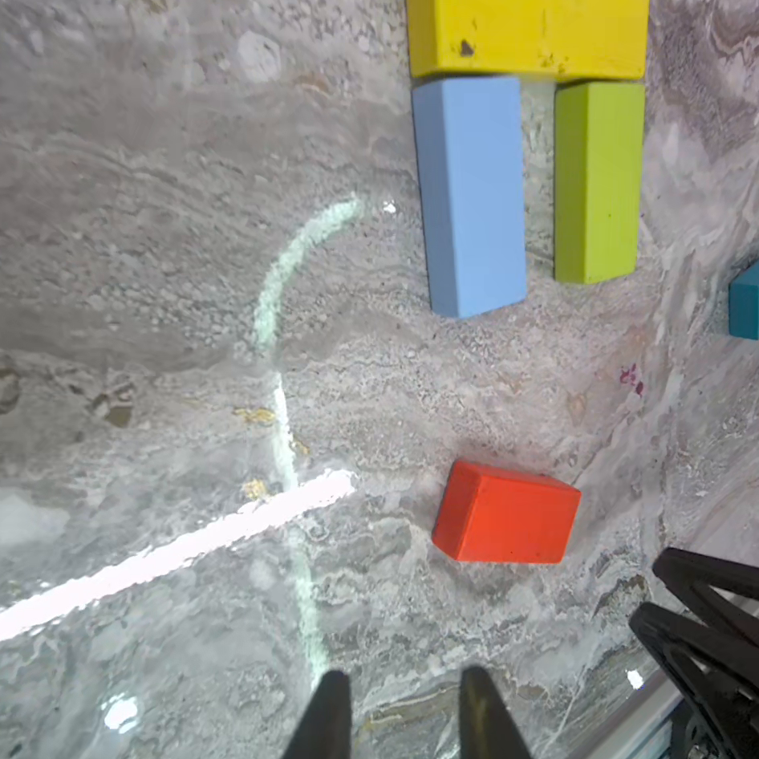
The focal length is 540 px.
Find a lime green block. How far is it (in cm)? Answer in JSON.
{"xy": [597, 106], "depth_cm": 17.5}
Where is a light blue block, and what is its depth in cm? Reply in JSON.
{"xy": [463, 109], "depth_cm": 14.5}
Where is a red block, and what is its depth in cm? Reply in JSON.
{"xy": [505, 513], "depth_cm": 19.2}
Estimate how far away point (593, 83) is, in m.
0.17
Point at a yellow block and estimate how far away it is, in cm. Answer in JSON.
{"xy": [511, 9], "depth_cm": 14.8}
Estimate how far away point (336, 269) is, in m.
0.15
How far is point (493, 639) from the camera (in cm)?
22.9
